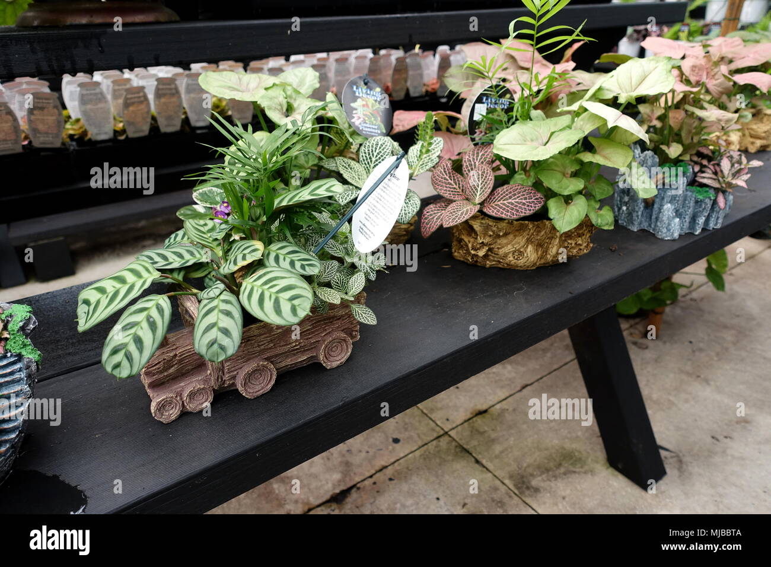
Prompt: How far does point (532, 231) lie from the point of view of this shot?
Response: Roughly 983 mm from the viewpoint.

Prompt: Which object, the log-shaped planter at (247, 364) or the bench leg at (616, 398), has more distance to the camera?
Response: I'd go with the bench leg.

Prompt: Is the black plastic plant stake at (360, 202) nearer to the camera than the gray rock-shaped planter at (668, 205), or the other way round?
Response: The black plastic plant stake.

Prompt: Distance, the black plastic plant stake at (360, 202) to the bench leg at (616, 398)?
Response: Looks like 647 mm.

